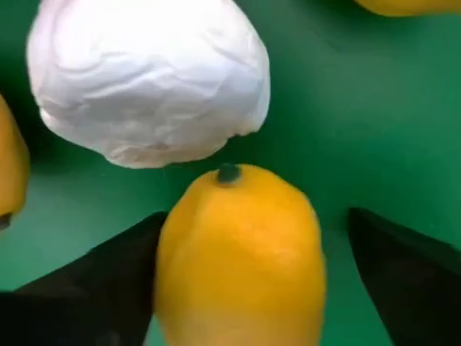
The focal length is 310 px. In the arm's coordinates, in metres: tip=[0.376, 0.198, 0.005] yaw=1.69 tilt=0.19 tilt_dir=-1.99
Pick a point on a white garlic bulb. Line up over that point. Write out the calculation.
White garlic bulb: at (149, 79)
Where the gripper would land: (257, 225)
Gap right in the image ≈ -0.018 m
Gap up in the image ≈ 0.048 m
Image right, in the arm's axes = (cos(yaw), sin(yaw)) = (cos(1.69), sin(1.69)) = (-0.119, 0.993)
Image up, in the arm's axes = (-sin(yaw), cos(yaw)) = (-0.993, -0.119)
Move = gap right × image right + gap up × image up = -0.018 × (-0.119, 0.993) + 0.048 × (-0.993, -0.119) = (-0.046, -0.024) m
Target = tip + move = (0.376, 0.198) + (-0.046, -0.024) = (0.330, 0.174) m
Distance to move = √((-0.046)² + (-0.024)²) = 0.052 m
Already lined up (within 0.02 m)? 0.052 ≥ 0.02, so no
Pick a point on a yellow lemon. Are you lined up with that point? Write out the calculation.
Yellow lemon: at (239, 255)
Where the gripper would land: (257, 225)
Gap right in the image ≈ -0.002 m
Gap up in the image ≈ 0.010 m, after correcting for the viewing angle (in raw pixels, the point is below the landing spot)
Image right, in the arm's axes = (cos(yaw), sin(yaw)) = (cos(1.69), sin(1.69)) = (-0.119, 0.993)
Image up, in the arm's axes = (-sin(yaw), cos(yaw)) = (-0.993, -0.119)
Move = gap right × image right + gap up × image up = -0.002 × (-0.119, 0.993) + 0.010 × (-0.993, -0.119) = (-0.010, -0.003) m
Target = tip + move = (0.376, 0.198) + (-0.010, -0.003) = (0.366, 0.195) m
Distance to move = √((-0.010)² + (-0.003)²) = 0.010 m
Lined up (within 0.02 m)? 0.010 < 0.02, so yes
